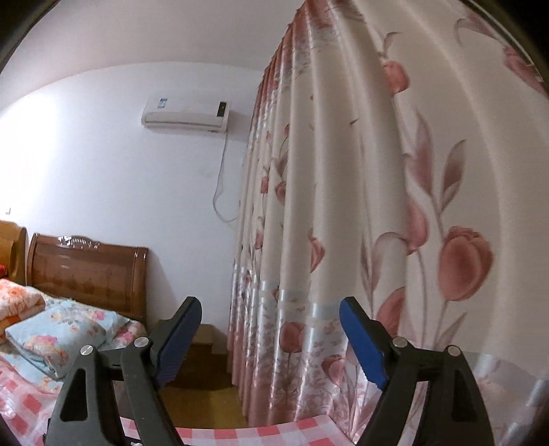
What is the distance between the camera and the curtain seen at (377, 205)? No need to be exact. Approximately 336 millimeters
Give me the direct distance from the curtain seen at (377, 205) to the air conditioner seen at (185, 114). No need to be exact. Approximately 1880 millimeters
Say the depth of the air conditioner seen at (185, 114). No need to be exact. Approximately 1558 millimeters
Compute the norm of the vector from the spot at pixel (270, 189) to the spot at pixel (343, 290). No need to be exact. Approximately 561 millimeters
